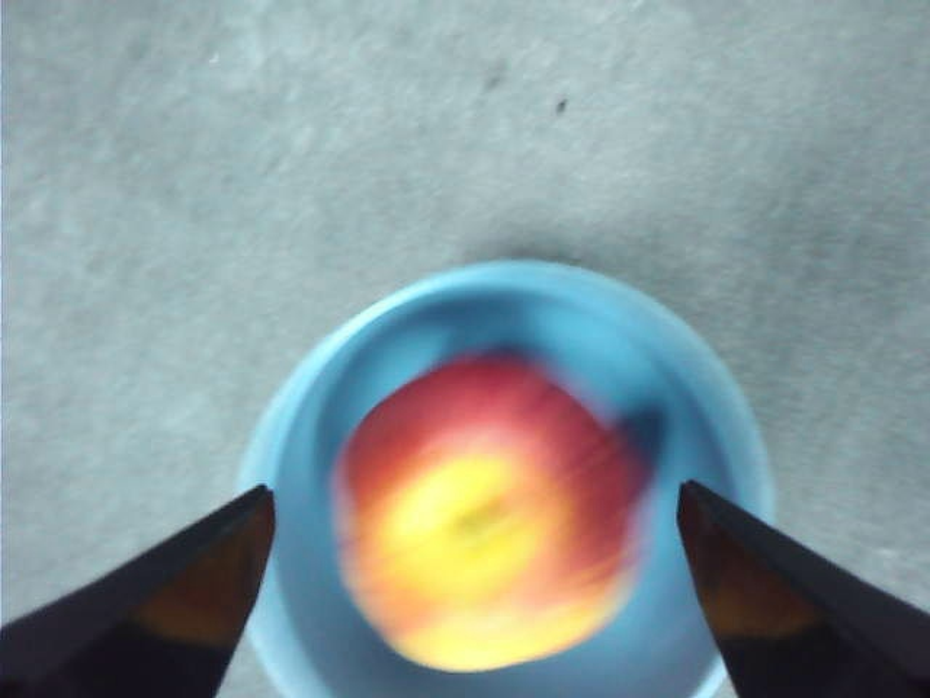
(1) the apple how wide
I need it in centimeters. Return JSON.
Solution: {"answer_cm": 7.2}
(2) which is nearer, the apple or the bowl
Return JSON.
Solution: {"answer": "apple"}
